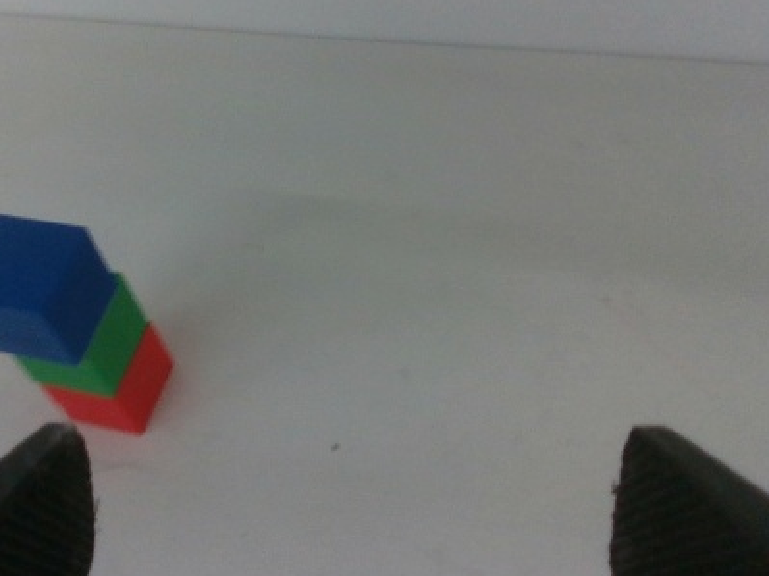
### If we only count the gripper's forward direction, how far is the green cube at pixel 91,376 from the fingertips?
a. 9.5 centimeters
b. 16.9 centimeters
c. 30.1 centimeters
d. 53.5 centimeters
c

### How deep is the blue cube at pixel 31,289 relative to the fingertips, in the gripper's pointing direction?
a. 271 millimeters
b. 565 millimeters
a

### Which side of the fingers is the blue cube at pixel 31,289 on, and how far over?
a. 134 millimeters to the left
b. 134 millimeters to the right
a

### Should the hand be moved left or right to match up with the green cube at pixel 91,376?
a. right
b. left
b

